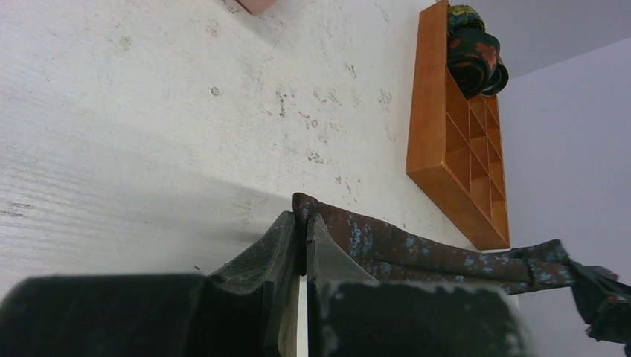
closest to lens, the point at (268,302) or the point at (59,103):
The point at (268,302)
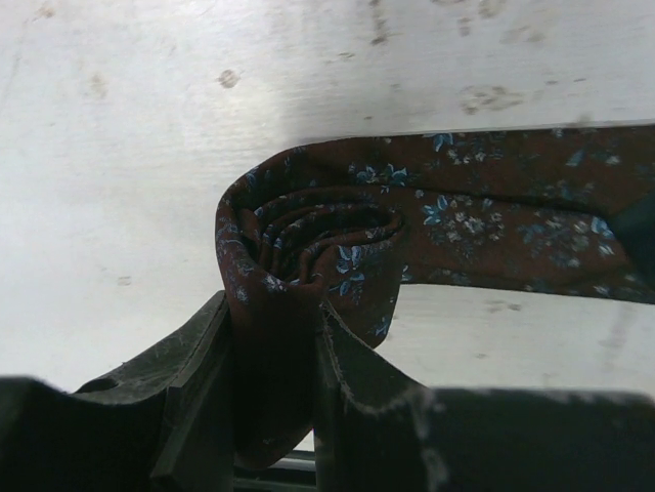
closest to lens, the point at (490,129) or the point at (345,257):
The point at (345,257)
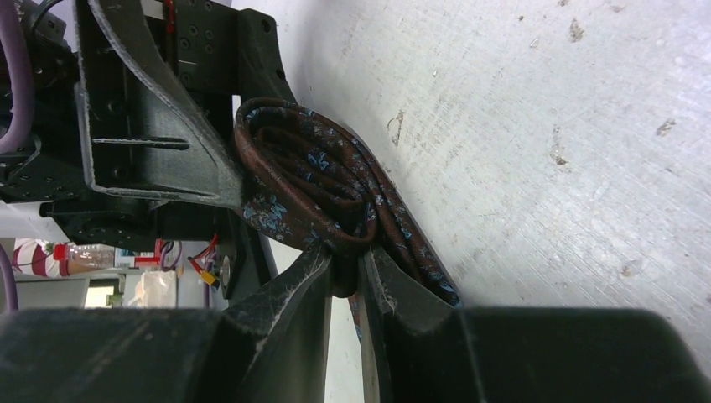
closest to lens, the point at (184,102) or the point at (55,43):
The point at (184,102)
